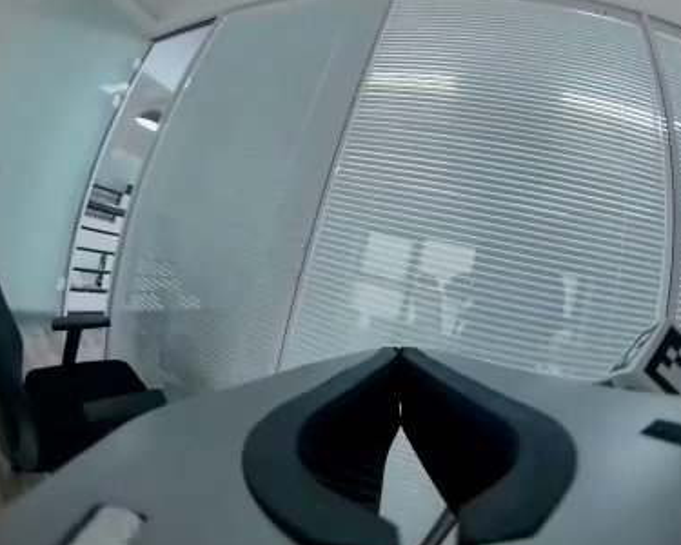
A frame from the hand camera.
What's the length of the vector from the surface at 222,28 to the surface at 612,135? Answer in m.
2.01 m.
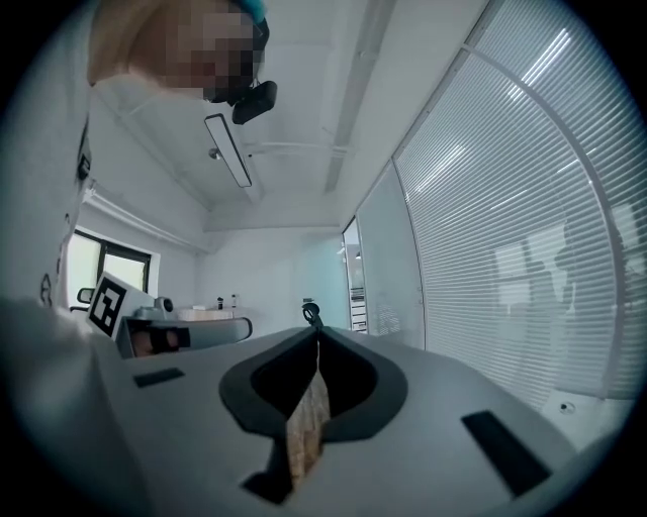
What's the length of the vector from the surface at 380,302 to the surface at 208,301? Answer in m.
3.25 m.
